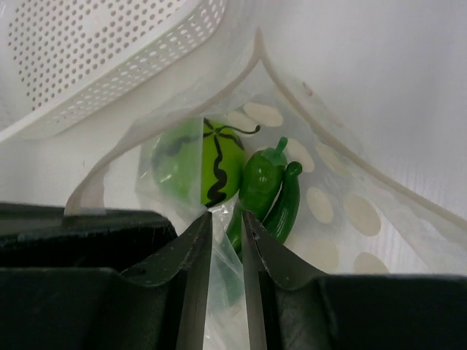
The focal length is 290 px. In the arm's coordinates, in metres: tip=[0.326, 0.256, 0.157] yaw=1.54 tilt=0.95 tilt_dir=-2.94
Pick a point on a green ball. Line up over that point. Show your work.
Green ball: pixel (221, 140)
Spot straight below the gripper: (260, 206)
Gap right in the picture ≈ -0.030 m
Gap up in the picture ≈ 0.053 m
Picture right, in the arm's axes = (cos(yaw), sin(yaw)) = (cos(1.54), sin(1.54)) = (0.031, 1.000)
Picture up, in the arm's axes = (-sin(yaw), cos(yaw)) = (-1.000, 0.031)
Move = gap right × picture right + gap up × picture up = -0.030 × (0.031, 1.000) + 0.053 × (-1.000, 0.031) = (-0.054, -0.028) m
Target = tip + move = (0.326, 0.256) + (-0.054, -0.028) = (0.272, 0.228) m
Distance to move = √((-0.054)² + (-0.028)²) = 0.061 m
Lined up before the move (within 0.02 m)? 0.061 ≥ 0.02, so no
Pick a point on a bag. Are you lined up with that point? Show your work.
Bag: pixel (360, 224)
Spot straight below the gripper: (260, 206)
Gap right in the picture ≈ 0.084 m
Gap up in the picture ≈ -0.017 m
Picture right, in the arm's axes = (cos(yaw), sin(yaw)) = (cos(1.54), sin(1.54)) = (0.031, 1.000)
Picture up, in the arm's axes = (-sin(yaw), cos(yaw)) = (-1.000, 0.031)
Move = gap right × picture right + gap up × picture up = 0.084 × (0.031, 1.000) + (-0.017) × (-1.000, 0.031) = (0.020, 0.083) m
Target = tip + move = (0.326, 0.256) + (0.020, 0.083) = (0.346, 0.339) m
Distance to move = √(0.020² + 0.083²) = 0.085 m
Lined up (within 0.02 m)? 0.085 ≥ 0.02, so no
